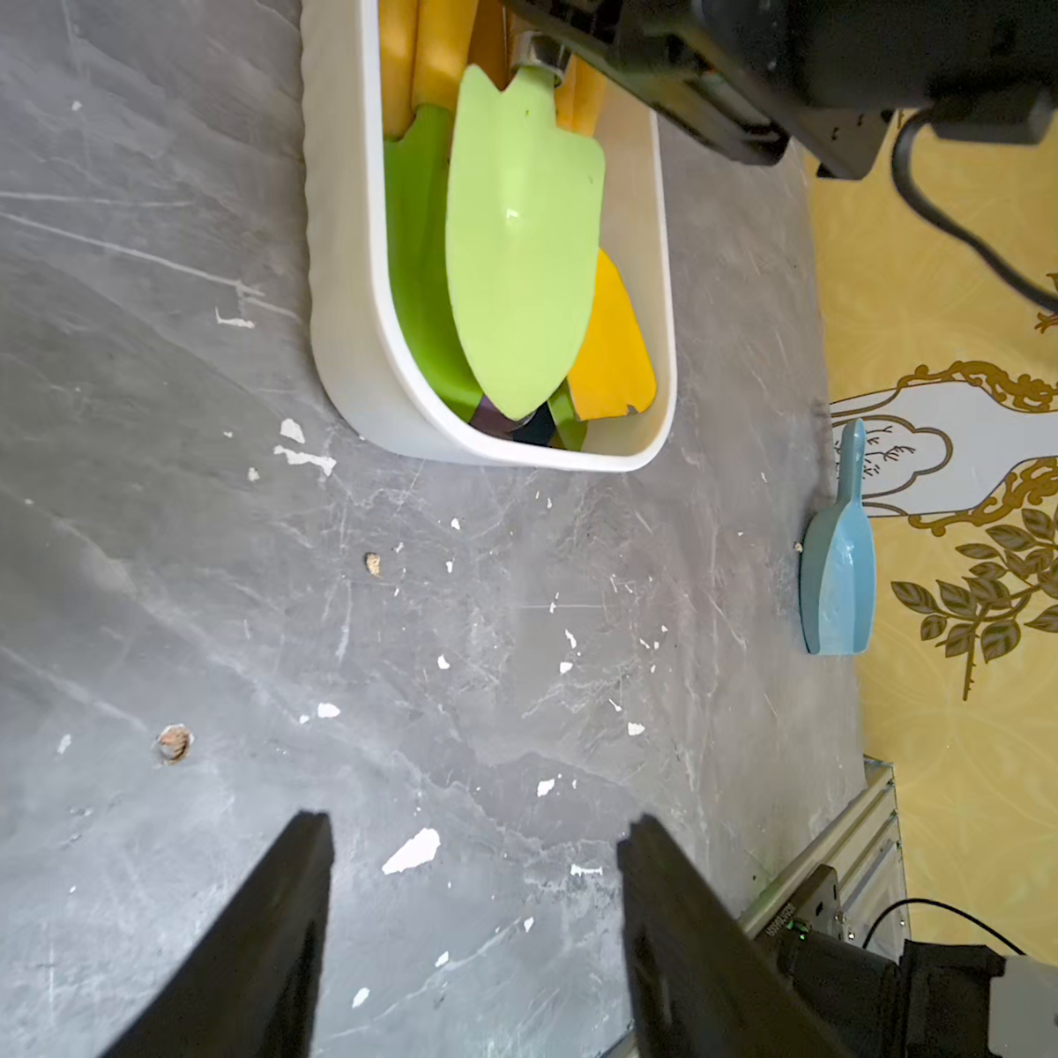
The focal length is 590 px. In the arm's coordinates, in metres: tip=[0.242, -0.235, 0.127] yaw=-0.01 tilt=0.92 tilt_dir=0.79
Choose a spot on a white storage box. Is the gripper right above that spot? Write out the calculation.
White storage box: at (386, 402)
Spot straight below the gripper: (203, 731)
Gap right in the picture ≈ 0.036 m
Gap up in the picture ≈ 0.095 m
Picture right, in the arm's axes = (cos(yaw), sin(yaw)) = (cos(-0.01), sin(-0.01)) = (1.000, -0.010)
Picture up, in the arm's axes = (-sin(yaw), cos(yaw)) = (0.010, 1.000)
Move = gap right × picture right + gap up × picture up = 0.036 × (1.000, -0.010) + 0.095 × (0.010, 1.000) = (0.037, 0.095) m
Target = tip + move = (0.242, -0.235) + (0.037, 0.095) = (0.279, -0.140) m
Length of the move = √(0.037² + 0.095²) = 0.102 m
Lined up (within 0.02 m)? 0.102 ≥ 0.02, so no
